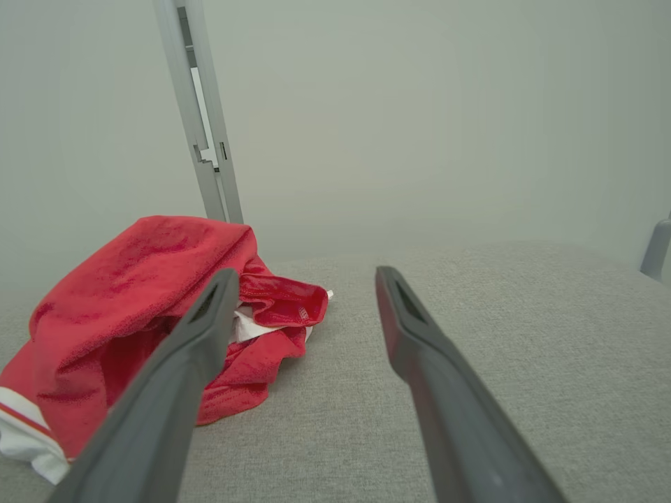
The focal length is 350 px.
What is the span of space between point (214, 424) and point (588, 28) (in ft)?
2.78

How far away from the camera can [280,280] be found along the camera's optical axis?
281mm

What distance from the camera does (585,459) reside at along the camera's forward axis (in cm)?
21.7

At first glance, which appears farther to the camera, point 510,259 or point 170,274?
point 510,259

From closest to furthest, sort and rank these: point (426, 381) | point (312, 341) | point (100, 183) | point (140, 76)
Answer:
1. point (426, 381)
2. point (312, 341)
3. point (140, 76)
4. point (100, 183)

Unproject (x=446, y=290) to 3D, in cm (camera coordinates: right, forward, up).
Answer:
(11.6, 38.4, -4.1)

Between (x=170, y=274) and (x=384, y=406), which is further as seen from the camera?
(x=384, y=406)

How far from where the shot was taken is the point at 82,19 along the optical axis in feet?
1.83

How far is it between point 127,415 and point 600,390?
309 millimetres

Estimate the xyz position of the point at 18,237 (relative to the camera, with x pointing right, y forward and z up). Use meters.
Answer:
(-0.741, 0.716, 0.032)

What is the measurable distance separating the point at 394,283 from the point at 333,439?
0.17 m

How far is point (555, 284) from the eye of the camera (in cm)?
39.0

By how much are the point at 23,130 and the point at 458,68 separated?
0.87m

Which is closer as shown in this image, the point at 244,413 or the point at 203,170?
the point at 244,413

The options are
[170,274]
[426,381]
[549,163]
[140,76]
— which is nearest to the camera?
[426,381]

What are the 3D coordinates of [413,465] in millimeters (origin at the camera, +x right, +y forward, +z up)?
(47, 216, -130)

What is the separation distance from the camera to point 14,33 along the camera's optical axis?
0.55 meters

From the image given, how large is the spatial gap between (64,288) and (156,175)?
1.886 feet

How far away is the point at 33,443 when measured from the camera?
20.3 cm

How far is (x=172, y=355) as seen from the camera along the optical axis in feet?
0.24

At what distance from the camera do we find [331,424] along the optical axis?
24.0 cm

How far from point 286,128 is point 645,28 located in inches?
26.26

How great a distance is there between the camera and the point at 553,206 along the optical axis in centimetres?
78.5
